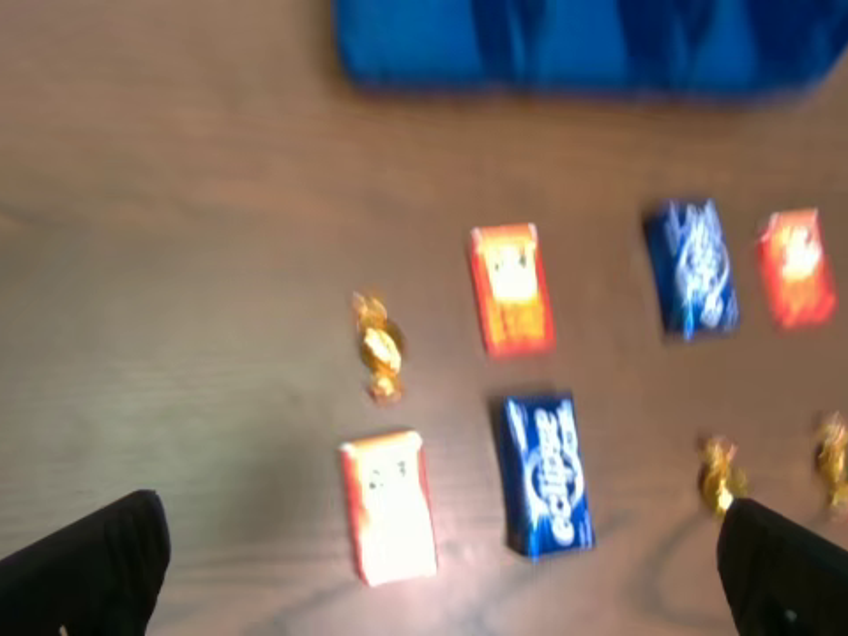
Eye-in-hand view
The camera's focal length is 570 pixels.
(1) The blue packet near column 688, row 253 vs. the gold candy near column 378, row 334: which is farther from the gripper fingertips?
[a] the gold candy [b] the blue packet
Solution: b
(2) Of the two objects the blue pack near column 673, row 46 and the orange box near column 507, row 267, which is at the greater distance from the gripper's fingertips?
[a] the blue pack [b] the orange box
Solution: a
